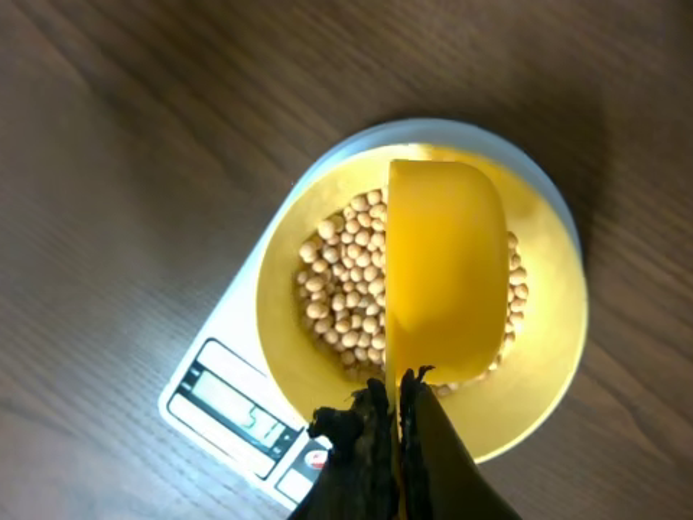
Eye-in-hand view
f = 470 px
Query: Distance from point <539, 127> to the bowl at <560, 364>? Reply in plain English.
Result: Roughly 12.5 centimeters.
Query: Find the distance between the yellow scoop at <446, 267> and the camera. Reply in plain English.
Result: Estimated at 11.3 centimeters.
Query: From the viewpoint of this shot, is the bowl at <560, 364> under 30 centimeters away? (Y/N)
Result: Y
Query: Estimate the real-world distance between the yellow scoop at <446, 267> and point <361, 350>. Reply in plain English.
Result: Estimated: 10.1 centimeters.
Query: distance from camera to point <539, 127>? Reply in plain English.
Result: Maybe 22.9 centimeters.
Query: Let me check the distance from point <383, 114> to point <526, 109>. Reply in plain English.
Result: Approximately 7.2 centimeters.
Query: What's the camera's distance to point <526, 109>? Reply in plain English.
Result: The camera is 22.9 centimeters from point <526, 109>.
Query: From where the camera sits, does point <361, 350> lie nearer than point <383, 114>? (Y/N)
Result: Y
